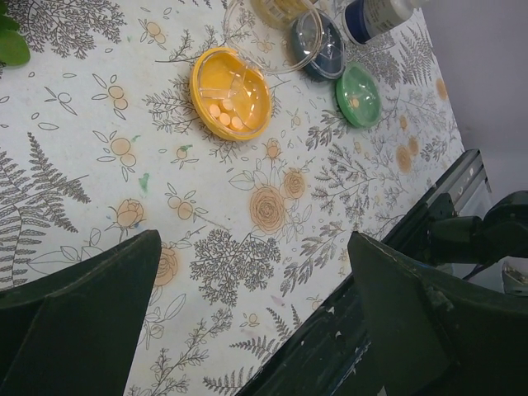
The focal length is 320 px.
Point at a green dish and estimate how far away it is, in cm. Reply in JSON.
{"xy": [356, 88], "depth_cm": 37.0}
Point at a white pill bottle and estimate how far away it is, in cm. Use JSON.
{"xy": [367, 18], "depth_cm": 37.0}
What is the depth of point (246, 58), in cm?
28.7
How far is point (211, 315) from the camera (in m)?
0.235
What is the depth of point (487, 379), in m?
0.063
